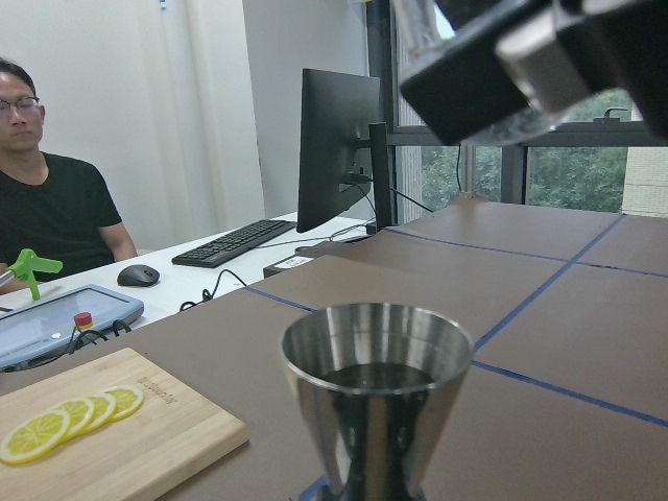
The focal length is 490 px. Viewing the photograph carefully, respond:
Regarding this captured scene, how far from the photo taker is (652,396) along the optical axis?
0.48 meters

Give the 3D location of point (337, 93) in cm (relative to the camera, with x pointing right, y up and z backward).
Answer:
(0.6, 31.2, -94.6)

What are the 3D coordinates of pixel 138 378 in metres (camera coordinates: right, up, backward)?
(-0.222, -0.141, -0.548)

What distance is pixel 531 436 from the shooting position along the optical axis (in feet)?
1.44

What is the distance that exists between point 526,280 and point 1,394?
755 mm

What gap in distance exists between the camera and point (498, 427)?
454 millimetres

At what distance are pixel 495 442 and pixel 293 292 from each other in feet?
1.50

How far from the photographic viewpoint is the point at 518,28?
0.17m

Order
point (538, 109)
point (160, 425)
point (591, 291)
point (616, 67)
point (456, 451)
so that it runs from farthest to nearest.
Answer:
point (591, 291), point (160, 425), point (456, 451), point (538, 109), point (616, 67)

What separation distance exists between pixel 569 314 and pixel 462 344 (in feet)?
2.06

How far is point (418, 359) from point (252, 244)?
1289mm

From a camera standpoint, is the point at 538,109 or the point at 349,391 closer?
the point at 349,391

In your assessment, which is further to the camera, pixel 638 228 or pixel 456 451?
pixel 638 228

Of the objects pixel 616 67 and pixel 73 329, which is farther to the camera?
pixel 73 329

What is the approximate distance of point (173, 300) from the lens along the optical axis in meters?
1.10

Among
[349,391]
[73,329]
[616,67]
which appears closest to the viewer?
[349,391]

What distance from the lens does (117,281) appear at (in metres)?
1.19

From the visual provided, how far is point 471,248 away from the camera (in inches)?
39.76

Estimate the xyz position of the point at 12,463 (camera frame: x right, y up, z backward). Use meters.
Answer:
(-0.278, -0.182, -0.415)

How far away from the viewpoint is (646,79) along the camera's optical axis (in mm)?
145

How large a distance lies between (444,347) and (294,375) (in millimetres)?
46

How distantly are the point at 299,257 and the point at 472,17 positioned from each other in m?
1.01

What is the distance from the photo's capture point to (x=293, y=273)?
0.93 m
